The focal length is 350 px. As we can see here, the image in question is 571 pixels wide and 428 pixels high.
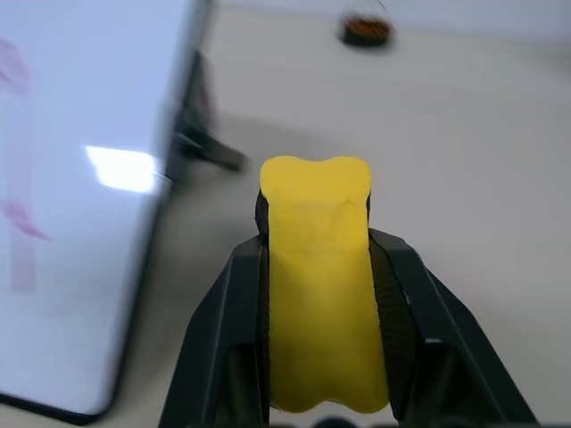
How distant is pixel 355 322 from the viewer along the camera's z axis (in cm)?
8.1

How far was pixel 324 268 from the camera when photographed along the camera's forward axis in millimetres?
85

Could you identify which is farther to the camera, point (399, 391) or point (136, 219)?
point (136, 219)

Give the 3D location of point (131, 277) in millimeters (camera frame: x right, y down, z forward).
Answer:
(-61, 26, 143)

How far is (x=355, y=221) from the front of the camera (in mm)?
92

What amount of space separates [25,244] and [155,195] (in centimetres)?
6.1

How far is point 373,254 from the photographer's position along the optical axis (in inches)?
3.47

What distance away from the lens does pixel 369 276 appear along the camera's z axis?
0.085 meters

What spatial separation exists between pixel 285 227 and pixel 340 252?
15 millimetres

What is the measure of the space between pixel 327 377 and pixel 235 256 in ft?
0.111

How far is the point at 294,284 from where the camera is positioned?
3.30 inches

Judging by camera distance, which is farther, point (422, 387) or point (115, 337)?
point (115, 337)

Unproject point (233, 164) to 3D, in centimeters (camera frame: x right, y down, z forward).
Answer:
(-2.9, -3.0, 21.8)

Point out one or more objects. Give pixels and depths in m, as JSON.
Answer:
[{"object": "eraser", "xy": [318, 313], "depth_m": 0.081}]

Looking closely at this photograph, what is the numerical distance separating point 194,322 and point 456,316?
0.160 feet

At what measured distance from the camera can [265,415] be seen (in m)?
0.069

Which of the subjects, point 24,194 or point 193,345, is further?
point 24,194

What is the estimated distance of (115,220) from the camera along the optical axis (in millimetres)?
142
